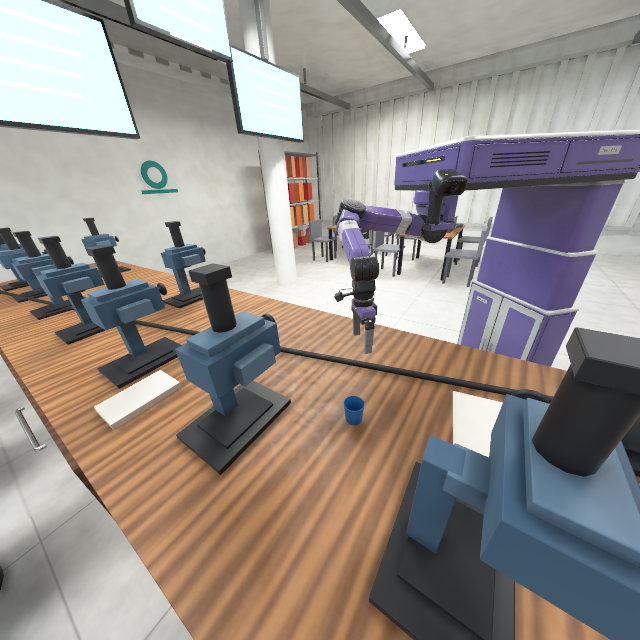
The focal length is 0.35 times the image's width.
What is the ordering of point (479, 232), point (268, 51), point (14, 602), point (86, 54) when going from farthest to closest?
1. point (479, 232)
2. point (268, 51)
3. point (86, 54)
4. point (14, 602)

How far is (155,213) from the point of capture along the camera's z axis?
15.224 ft

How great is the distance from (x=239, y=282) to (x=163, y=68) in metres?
3.465

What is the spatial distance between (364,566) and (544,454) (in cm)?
40.0

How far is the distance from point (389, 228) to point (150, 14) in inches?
105.09

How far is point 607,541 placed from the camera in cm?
21.9

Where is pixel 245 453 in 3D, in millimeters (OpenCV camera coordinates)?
(-202, 362, 685)

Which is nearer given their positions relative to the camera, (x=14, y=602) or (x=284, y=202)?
(x=14, y=602)

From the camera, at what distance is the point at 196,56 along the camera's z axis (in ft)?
13.266

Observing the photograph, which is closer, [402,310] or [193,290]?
[193,290]

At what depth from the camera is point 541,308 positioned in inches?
47.24

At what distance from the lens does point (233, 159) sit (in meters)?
5.675

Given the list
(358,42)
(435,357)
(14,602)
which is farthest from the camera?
(358,42)

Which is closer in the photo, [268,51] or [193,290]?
[193,290]

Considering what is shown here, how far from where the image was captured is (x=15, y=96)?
68.75 inches

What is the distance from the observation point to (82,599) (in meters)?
1.097

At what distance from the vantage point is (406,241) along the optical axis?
23.436 ft

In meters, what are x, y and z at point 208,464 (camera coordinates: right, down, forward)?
(-0.290, 0.376, 0.658)

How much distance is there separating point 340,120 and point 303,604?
857.5cm

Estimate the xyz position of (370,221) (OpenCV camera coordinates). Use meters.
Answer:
(0.200, -0.390, 1.000)

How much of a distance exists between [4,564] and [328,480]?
1835 millimetres

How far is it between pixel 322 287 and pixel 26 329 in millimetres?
3392

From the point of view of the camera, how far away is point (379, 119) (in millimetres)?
6238
